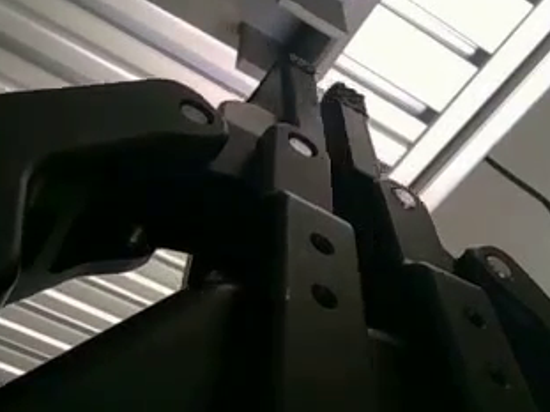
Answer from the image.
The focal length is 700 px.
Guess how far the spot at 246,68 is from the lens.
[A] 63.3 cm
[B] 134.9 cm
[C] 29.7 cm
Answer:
C
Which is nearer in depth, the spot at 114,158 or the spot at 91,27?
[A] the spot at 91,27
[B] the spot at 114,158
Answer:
B
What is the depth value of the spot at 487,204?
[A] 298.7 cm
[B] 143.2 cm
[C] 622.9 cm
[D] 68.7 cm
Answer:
B
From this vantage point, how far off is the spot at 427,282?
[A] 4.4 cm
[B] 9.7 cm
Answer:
B
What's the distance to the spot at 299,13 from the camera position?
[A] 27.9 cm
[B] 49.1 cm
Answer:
A
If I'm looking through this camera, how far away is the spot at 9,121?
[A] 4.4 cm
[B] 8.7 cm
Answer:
B
